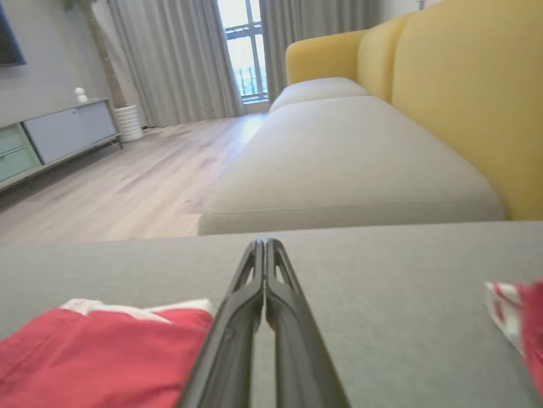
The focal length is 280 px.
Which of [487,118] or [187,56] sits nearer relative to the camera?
[487,118]

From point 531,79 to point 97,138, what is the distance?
2888mm

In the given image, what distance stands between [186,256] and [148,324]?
17.0cm

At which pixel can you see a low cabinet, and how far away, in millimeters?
[64,131], 2164 millimeters

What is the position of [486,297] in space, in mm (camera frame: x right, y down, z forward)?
(173, 74, 219)

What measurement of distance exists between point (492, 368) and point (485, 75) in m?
0.609

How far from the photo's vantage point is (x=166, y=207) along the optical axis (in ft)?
4.573

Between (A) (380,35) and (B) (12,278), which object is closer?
(B) (12,278)

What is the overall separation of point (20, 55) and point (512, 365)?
311.7 centimetres

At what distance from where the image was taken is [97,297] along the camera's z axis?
0.276 metres

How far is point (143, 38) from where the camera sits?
10.975ft

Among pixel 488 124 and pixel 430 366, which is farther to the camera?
pixel 488 124

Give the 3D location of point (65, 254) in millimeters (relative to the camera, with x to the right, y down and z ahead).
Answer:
(-300, 73, 387)

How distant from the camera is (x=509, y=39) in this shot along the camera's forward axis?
1.625ft

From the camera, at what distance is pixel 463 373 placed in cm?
16.7

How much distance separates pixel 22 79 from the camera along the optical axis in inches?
86.42

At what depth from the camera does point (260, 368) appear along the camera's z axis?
182 millimetres

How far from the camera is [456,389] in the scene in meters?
0.159
